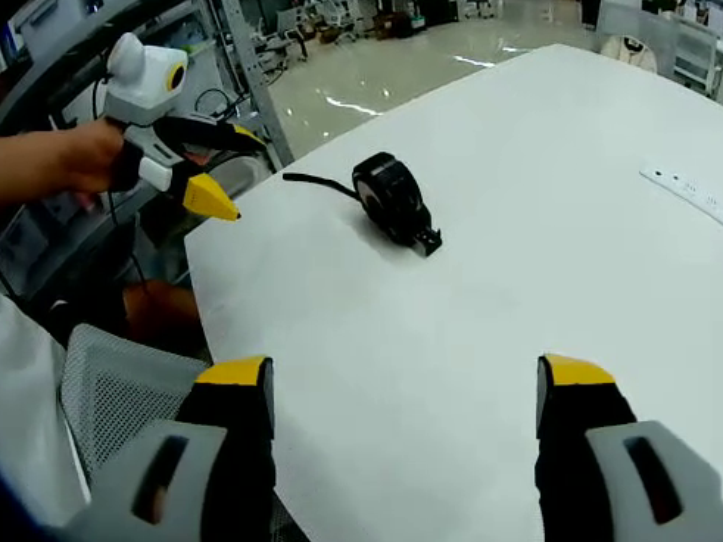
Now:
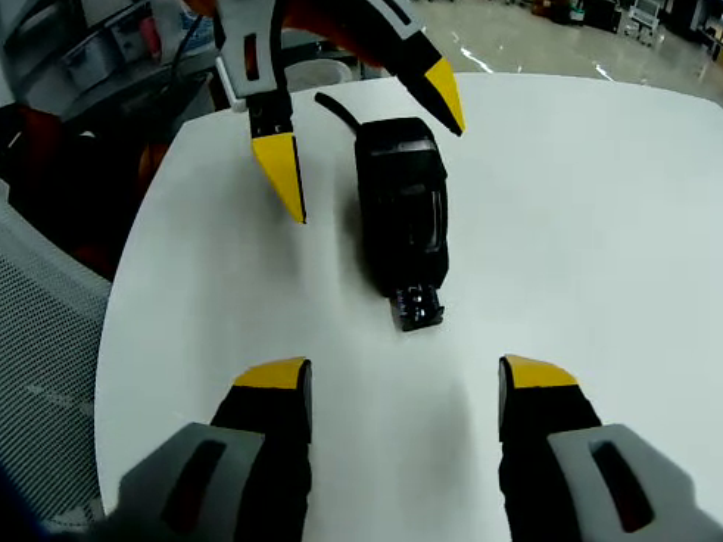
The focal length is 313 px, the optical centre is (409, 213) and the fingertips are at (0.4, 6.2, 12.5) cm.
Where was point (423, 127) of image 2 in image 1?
[387, 155]
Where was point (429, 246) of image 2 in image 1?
[417, 207]
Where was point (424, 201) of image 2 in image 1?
[407, 184]
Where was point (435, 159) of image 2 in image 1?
[401, 165]
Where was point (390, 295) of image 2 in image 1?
[410, 244]
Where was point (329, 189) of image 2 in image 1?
[338, 221]
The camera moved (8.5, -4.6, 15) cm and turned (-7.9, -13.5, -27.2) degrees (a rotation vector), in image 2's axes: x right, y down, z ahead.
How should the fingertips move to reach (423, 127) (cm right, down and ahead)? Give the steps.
Match in image 1: (387, 155)
Lens distortion: small
With the camera's turn undone = (387, 155) rotated by (7.9, 13.5, 27.2) degrees = (501, 122)
Shift in x = 501 − 423 = 78 px
Pixels from centre = 501 − 409 = 92 px
Depth = (focal length × move right − pixels from centre × move ahead) / shift = (313 × 8.5 − 92 × 15) / 78 = (2660.5 − 1380) / 78 = 1280.5 / 78 = 16.4 cm
Right of the camera = (x − centre x) × depth / focal length = (423 − 409) × 16.4 / 313 = 0.7 cm
Down from the camera = (y − centre y) × depth / focal length = (127 − 213) × 16.4 / 313 = -4.5 cm
From the fingertips = (right, down, depth) − fingertips = (0.7, -4.5, 16.4) − (0.4, 6.2, 12.5) = (0.3, -10.7, 3.9) cm
Between the fingers? no
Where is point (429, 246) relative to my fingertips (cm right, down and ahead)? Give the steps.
Match in image 1: (417, 207)
Lens distortion: small
With the camera's turn undone = (417, 207) rotated by (7.9, 13.5, 27.2) degrees = (503, 186)
Shift in x = 503 − 429 = 74 px
Pixels from centre = 503 − 409 = 94 px
Depth = (focal length × move right − pixels from centre × move ahead) / shift = (313 × 8.5 − 94 × 15) / 74 = (2660.5 − 1410) / 74 = 1250.5 / 74 = 16.9 cm
Right of the camera = (x − centre x) × depth / focal length = (429 − 409) × 16.9 / 313 = 1.1 cm
Down from the camera = (y − centre y) × depth / focal length = (246 − 213) × 16.9 / 313 = 1.8 cm
From the fingertips = (right, down, depth) − fingertips = (1.1, 1.8, 16.9) − (0.4, 6.2, 12.5) = (0.7, -4.4, 4.4) cm
Between the fingers? no
